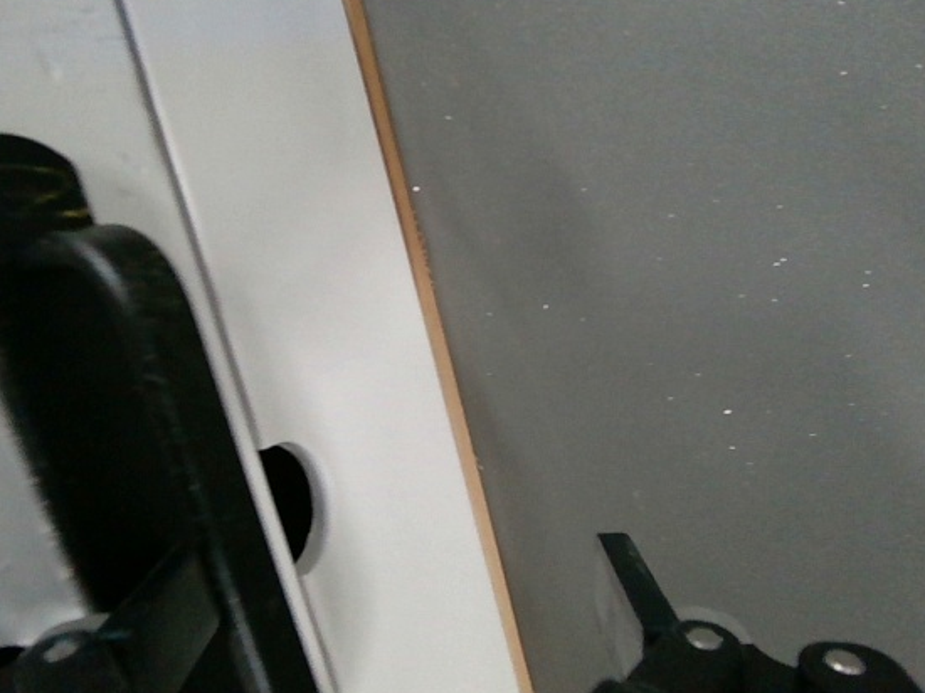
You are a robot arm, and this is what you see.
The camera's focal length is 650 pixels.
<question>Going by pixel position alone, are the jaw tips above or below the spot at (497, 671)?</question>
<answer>In the 2D image, the jaw tips are above the spot at (497, 671).</answer>
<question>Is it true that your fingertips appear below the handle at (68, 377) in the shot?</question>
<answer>Yes.</answer>
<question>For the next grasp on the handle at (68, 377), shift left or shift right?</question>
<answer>Left, as far as I can tell.</answer>
